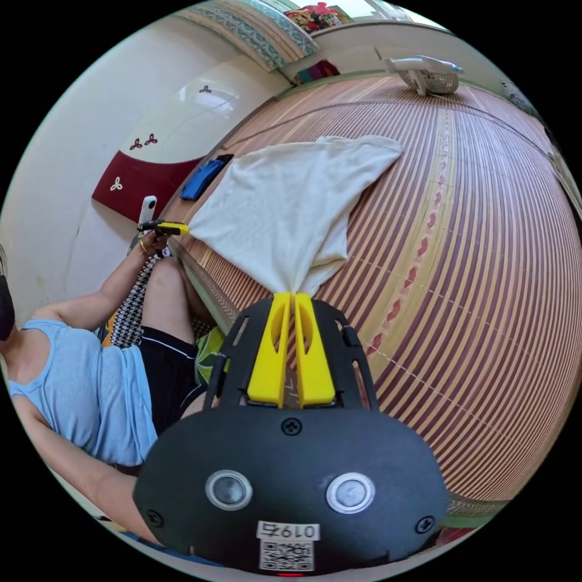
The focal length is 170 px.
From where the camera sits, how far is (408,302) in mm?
182

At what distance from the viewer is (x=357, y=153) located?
27.1 cm

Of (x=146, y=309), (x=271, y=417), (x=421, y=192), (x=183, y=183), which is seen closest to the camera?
(x=271, y=417)

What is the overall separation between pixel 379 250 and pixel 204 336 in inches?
27.49

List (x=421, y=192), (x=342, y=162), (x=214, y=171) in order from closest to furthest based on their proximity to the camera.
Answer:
(x=421, y=192)
(x=342, y=162)
(x=214, y=171)

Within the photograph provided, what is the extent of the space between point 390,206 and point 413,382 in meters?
0.253

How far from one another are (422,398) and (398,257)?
0.177 metres

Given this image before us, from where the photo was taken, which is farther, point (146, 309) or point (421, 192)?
point (146, 309)

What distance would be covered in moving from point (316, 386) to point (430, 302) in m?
0.187

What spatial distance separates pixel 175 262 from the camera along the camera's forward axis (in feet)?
2.124

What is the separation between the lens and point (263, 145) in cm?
56.1

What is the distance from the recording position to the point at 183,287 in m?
0.642

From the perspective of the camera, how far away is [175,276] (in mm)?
617

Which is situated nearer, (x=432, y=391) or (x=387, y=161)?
(x=432, y=391)

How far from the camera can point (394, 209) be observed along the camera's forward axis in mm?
223

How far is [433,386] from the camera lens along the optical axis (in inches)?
5.38

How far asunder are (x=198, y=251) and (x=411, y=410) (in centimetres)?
68.9

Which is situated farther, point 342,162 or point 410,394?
point 342,162

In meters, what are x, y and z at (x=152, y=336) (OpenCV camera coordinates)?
(-0.486, 0.137, 0.471)

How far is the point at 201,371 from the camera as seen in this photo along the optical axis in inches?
22.12

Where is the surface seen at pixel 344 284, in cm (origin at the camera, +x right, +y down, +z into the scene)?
(7.4, -1.7, 23.8)

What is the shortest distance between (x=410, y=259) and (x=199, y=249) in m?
0.621

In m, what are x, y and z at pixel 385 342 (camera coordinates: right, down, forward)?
(0.111, 0.055, 0.185)
